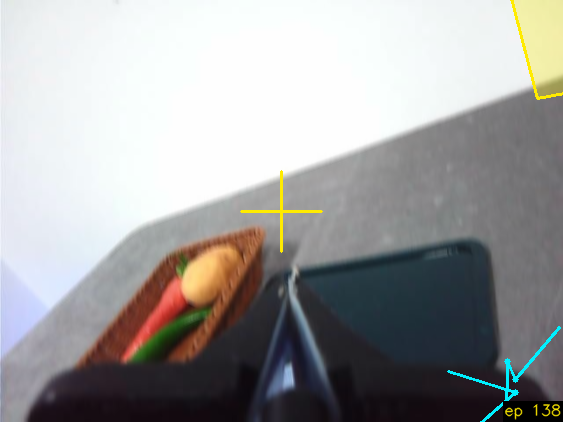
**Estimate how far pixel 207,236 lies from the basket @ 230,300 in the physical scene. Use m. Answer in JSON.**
{"result_m": 0.366}

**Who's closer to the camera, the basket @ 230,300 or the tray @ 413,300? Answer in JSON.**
{"result": "tray"}

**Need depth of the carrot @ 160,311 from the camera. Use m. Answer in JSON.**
{"result_m": 0.529}

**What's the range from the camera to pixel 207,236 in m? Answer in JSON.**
{"result_m": 0.793}

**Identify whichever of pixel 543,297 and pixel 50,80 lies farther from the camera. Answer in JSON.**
{"result": "pixel 50,80"}

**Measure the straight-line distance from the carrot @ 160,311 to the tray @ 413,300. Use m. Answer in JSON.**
{"result_m": 0.329}

